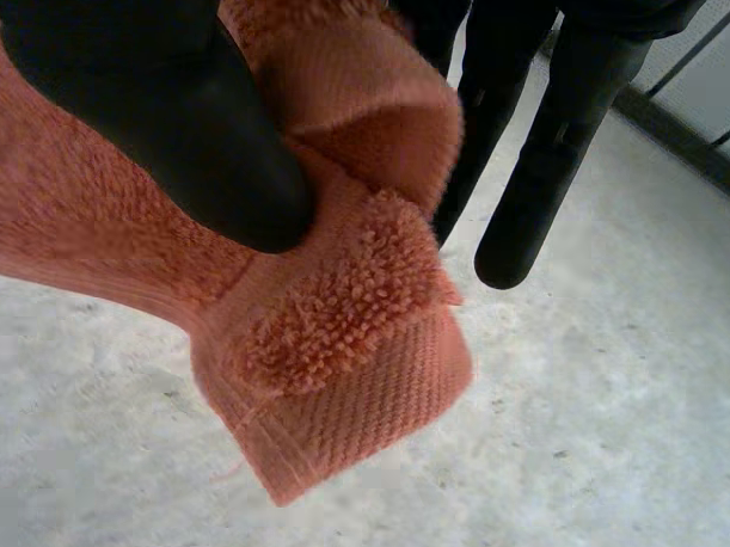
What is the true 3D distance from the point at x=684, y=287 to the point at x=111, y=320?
944 mm
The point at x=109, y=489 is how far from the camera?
409 mm
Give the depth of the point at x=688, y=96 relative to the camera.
1041 mm
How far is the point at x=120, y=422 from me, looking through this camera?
434 mm
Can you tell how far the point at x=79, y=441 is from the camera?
415 mm
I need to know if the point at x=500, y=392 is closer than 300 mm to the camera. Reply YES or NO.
NO
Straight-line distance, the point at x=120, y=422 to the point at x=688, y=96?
1242 mm
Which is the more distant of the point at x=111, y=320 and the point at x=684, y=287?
the point at x=684, y=287
